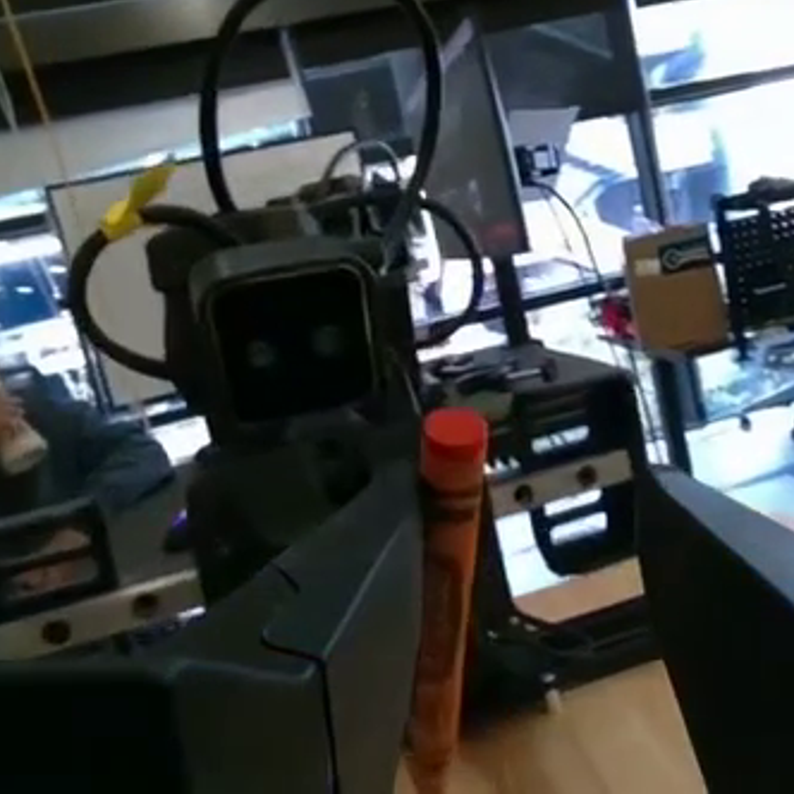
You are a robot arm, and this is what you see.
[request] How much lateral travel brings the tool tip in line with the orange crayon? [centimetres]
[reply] It's 1.3 centimetres left.
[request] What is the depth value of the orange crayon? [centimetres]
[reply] 10.2 centimetres from the camera.
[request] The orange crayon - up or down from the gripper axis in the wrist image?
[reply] It has to go up to point at the orange crayon.
